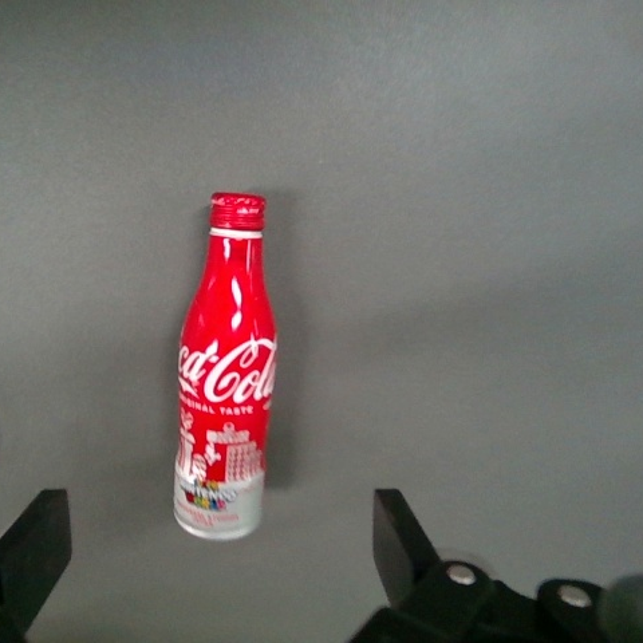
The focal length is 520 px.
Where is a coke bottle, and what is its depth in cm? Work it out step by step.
Pixel: (227, 366)
Endpoints: (220, 540), (234, 192)
Size in the image = sqrt((234 - 220)^2 + (540 - 192)^2) = 348 px
Physical size ≈ 18.5 cm
Depth = focal length * physical size / size in the image = 520 * 18.5 / 348 = 27.6 cm
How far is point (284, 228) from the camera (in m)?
0.29
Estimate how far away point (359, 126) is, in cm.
27.5
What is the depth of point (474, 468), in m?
0.33
